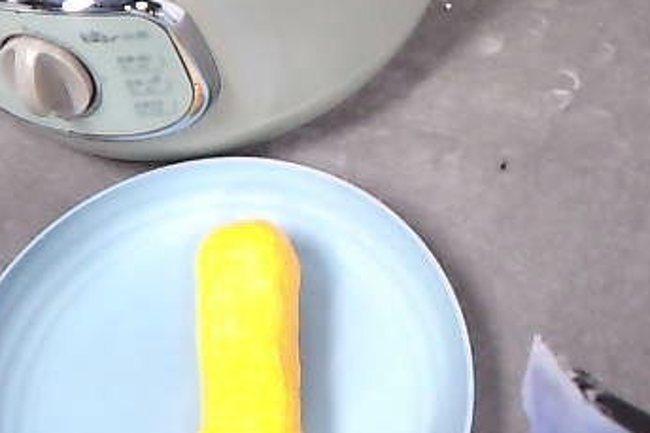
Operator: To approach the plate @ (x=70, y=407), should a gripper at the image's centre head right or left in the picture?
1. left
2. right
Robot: 1.
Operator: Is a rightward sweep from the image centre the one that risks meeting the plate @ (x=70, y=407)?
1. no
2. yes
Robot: 1.
